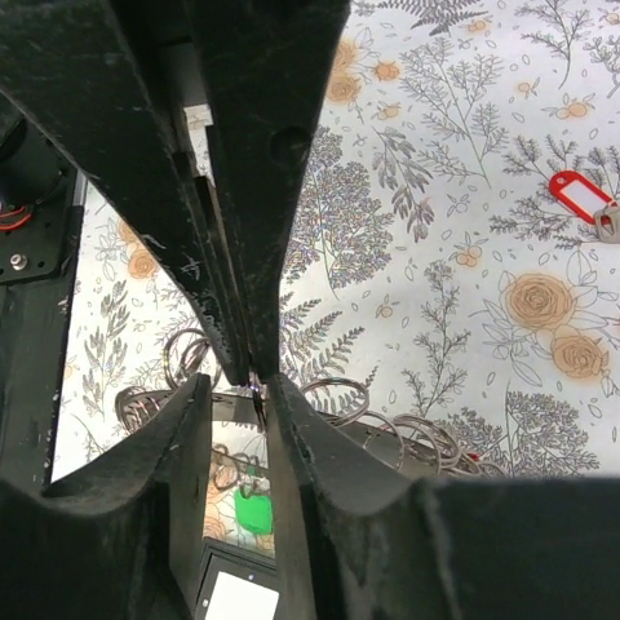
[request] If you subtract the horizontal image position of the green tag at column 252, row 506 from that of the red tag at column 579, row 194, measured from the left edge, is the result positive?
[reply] Yes
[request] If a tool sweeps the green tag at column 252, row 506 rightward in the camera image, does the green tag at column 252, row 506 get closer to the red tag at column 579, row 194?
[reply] Yes
